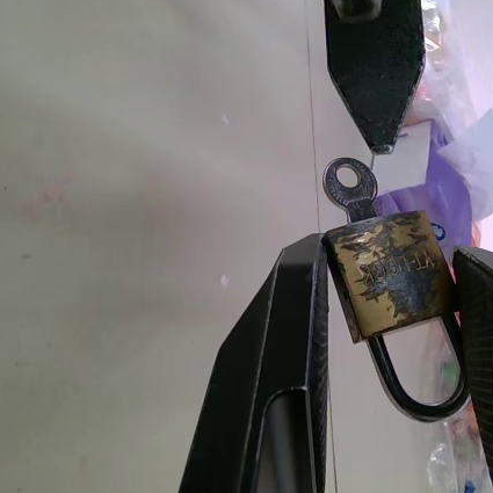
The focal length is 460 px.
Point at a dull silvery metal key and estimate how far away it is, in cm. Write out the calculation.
Location: (352, 185)
Edges: (324, 190), (377, 190)
Span in pixels = 377 − 324 = 53 px
Actual span ≈ 1.3 cm
Depth = focal length × actual span ÷ span in pixels = 460 × 1.3 ÷ 53 = 11.3 cm
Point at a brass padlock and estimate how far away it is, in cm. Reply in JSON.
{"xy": [392, 274], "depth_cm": 9.6}
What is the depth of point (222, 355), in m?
0.066
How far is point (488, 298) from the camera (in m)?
0.077
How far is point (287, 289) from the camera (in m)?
0.076
